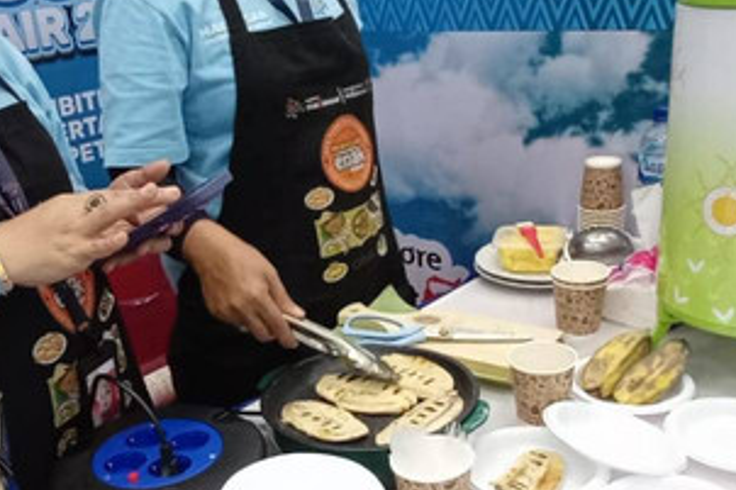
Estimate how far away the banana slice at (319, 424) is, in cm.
97.4
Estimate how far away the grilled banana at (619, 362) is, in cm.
117.3
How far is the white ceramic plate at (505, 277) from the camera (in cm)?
155.2
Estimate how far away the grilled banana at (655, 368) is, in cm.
114.2
